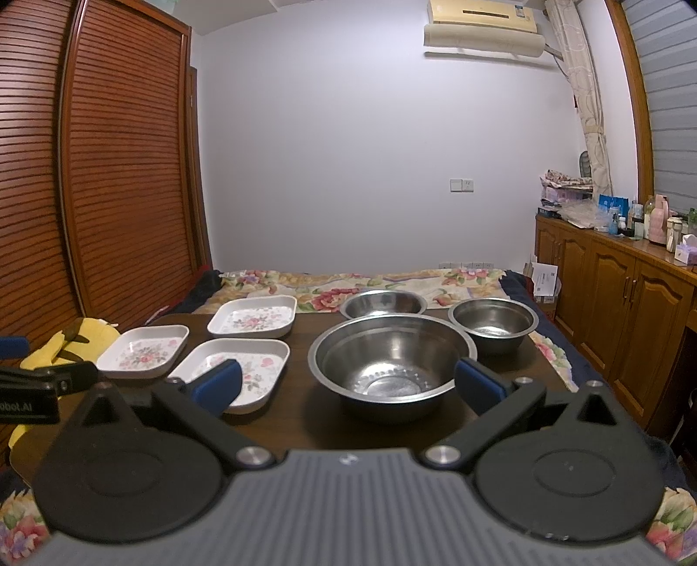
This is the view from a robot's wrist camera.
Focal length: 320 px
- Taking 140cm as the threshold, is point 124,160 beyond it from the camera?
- Nope
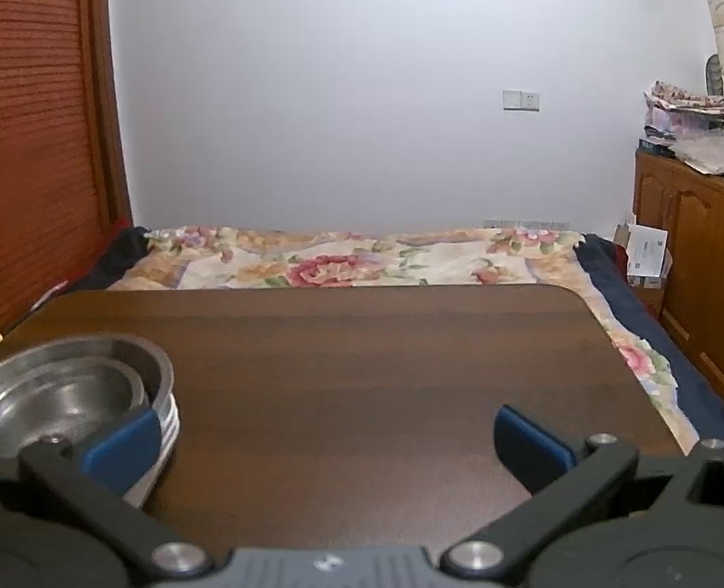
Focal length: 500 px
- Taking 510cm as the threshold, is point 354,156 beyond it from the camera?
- Nope
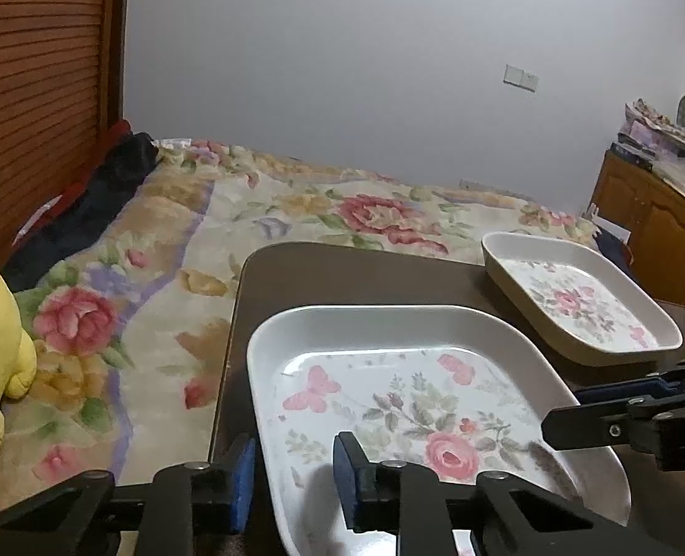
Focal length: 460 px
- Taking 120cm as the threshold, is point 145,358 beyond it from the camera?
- Nope
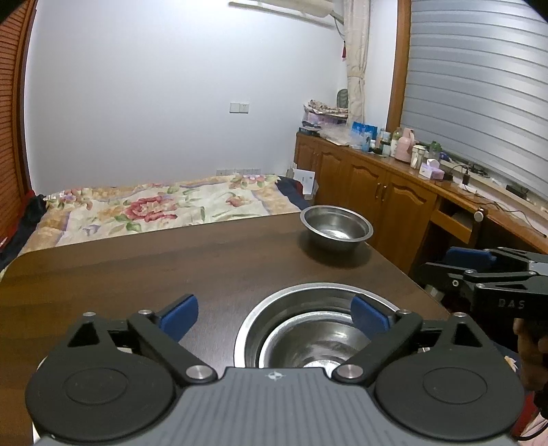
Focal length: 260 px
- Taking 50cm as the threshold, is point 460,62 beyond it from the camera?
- Yep
